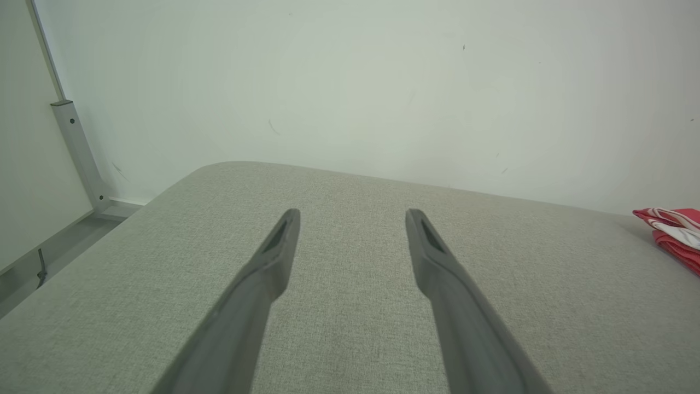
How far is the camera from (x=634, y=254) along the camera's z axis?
346 millimetres

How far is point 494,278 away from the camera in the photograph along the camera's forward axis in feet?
0.899

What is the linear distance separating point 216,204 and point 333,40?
39.3 centimetres

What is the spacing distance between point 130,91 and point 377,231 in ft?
2.231

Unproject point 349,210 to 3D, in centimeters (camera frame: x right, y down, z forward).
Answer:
(0.3, 3.1, 36.0)

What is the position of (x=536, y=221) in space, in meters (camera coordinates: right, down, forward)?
(0.286, 0.051, 0.391)

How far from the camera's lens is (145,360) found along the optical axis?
0.187m

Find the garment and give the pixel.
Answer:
[675,232]

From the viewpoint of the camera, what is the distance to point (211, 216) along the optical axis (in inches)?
13.14

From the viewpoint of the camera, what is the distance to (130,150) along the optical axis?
0.683m

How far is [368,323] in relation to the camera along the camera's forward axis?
0.222 meters

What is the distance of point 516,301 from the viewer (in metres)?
0.251

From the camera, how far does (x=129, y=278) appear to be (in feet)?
0.811

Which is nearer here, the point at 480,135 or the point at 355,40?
the point at 355,40

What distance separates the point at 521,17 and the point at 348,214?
50.3 centimetres

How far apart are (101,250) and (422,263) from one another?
35.3 centimetres

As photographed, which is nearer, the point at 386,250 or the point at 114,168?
the point at 386,250

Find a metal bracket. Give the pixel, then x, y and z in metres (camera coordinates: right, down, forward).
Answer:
(80, 156), at (-0.656, -0.078, 0.630)
